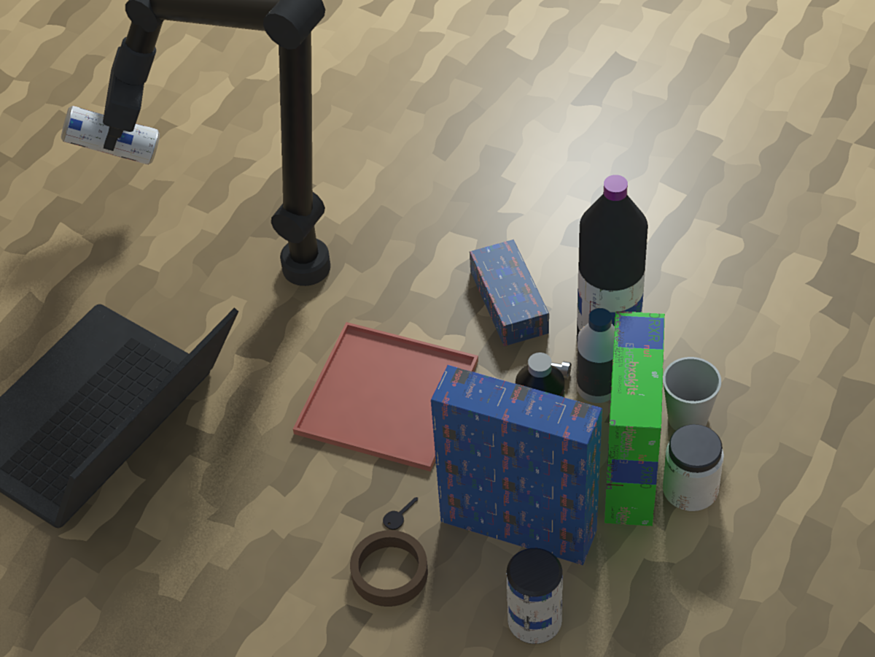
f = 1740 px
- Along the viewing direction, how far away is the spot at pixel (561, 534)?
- ~2.15 metres
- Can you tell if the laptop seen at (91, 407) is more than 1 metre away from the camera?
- Yes
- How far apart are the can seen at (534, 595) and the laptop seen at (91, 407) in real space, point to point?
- ~0.70 metres
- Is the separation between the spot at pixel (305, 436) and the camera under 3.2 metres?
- Yes
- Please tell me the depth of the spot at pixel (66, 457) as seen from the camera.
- ~2.31 metres
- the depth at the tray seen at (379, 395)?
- ~2.37 metres
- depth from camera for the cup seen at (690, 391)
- ~2.32 metres
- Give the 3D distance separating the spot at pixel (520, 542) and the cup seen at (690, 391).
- ~0.32 metres
